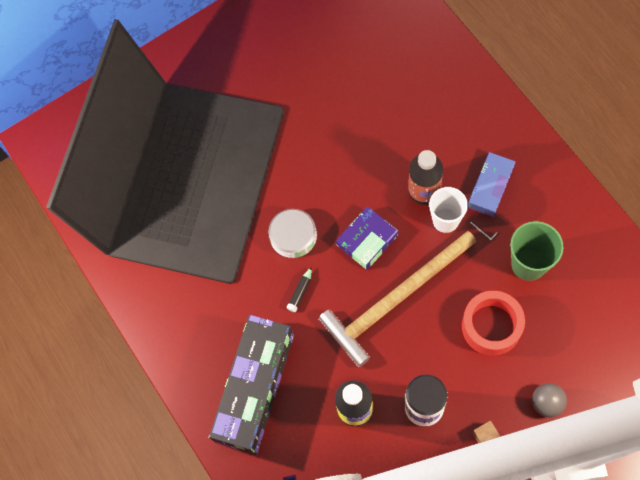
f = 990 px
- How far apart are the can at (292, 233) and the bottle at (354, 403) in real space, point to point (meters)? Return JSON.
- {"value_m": 0.36}
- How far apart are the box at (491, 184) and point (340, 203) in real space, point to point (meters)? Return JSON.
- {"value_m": 0.28}
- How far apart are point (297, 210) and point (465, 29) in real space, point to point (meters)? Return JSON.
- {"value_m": 0.50}
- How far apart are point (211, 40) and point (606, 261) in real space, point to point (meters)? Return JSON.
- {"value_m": 0.86}
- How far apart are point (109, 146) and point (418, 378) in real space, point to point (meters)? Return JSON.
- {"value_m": 0.68}
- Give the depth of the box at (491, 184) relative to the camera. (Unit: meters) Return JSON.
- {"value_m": 1.78}
